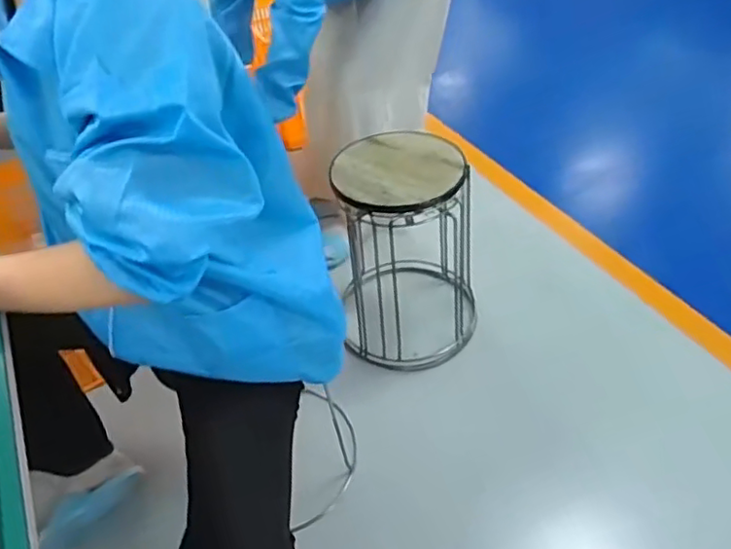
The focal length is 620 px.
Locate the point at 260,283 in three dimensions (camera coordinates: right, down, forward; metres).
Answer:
(-0.136, 0.012, 0.794)

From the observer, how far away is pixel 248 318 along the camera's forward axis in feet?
2.660

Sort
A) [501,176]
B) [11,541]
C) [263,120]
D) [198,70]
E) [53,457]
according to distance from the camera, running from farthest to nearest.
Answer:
[501,176]
[53,457]
[263,120]
[198,70]
[11,541]

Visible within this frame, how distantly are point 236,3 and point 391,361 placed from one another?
91.6 cm

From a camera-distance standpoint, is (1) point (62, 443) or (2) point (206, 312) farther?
(1) point (62, 443)

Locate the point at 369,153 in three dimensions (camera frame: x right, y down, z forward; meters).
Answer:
(0.010, -0.285, 1.449)

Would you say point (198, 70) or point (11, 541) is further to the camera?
point (198, 70)

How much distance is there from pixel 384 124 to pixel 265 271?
863 mm

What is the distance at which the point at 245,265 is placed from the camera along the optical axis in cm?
78.3

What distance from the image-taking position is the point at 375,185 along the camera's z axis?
4.206 feet

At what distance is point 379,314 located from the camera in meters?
1.433

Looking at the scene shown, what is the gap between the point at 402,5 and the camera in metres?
1.408

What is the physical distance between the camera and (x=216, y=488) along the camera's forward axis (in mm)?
812

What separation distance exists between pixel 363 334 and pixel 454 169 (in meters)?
0.454

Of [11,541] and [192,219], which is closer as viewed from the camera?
[11,541]

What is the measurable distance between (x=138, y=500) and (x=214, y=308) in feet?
2.354

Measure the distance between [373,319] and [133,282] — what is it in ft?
2.899

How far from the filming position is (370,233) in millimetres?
1293

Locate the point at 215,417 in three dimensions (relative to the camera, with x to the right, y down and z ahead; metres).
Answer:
(-0.207, 0.196, 0.848)

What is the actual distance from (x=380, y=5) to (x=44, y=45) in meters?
0.977

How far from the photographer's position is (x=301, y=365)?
85.5 cm

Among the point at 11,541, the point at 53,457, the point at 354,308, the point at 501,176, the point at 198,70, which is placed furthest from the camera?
the point at 501,176

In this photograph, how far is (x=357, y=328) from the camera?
4.919ft
